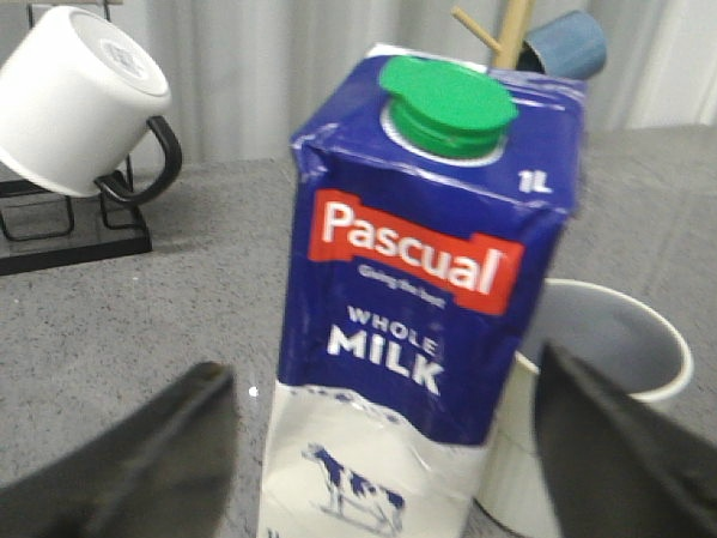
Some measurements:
**Question:** How far forward of the tool tip is the cup located at (605, 326), along the tool axis?
(1) 252 mm
(2) 159 mm
**Answer:** (2) 159 mm

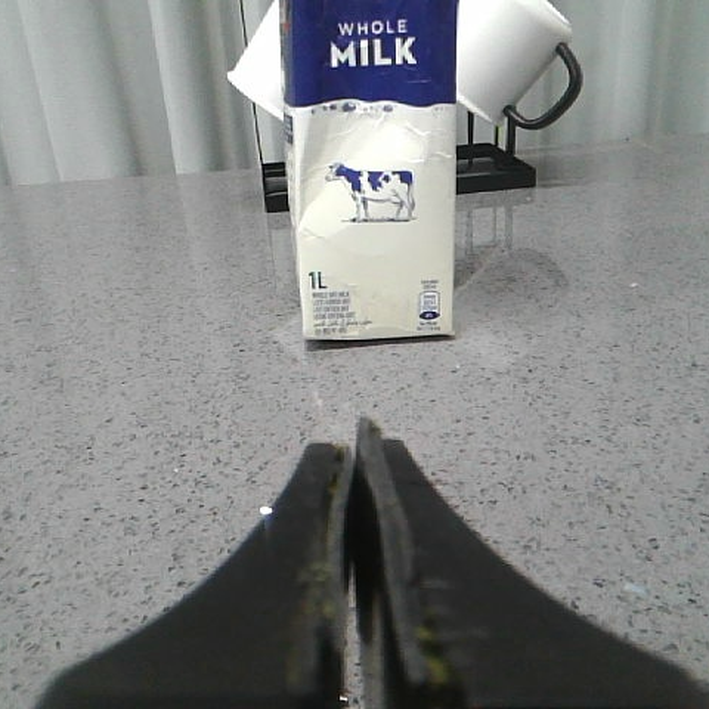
**Question:** How far forward of the tool tip is the milk, along the tool axis?
(1) 481 mm
(2) 1040 mm
(3) 222 mm
**Answer:** (3) 222 mm

